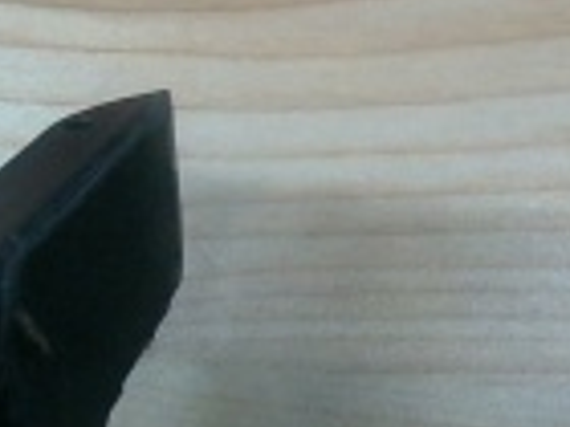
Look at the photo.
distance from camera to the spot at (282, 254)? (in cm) 12.7 centimetres
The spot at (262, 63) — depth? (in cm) 14.4 centimetres
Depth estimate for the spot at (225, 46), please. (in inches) 5.7 inches
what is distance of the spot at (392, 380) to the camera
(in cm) 11.7 centimetres
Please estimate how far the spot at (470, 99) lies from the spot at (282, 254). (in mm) 39 millimetres
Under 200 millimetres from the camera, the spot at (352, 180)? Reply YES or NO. YES
